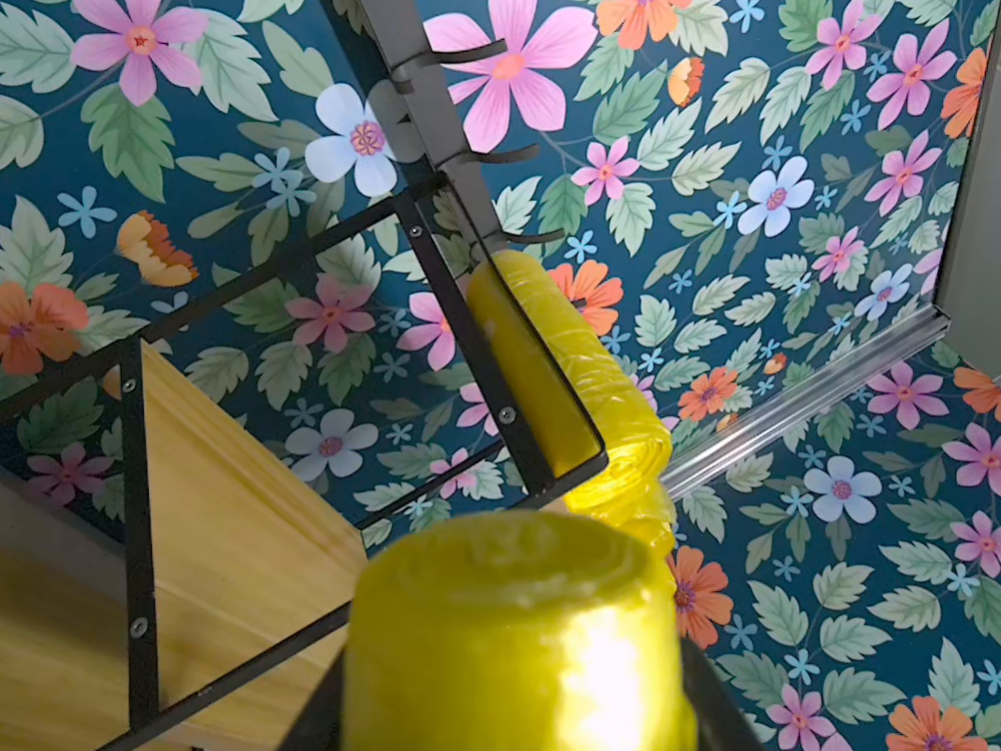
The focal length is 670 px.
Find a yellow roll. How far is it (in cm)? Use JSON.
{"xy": [517, 721], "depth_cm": 6.6}
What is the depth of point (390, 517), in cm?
73.7
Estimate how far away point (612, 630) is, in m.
0.069
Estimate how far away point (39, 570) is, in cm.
46.3
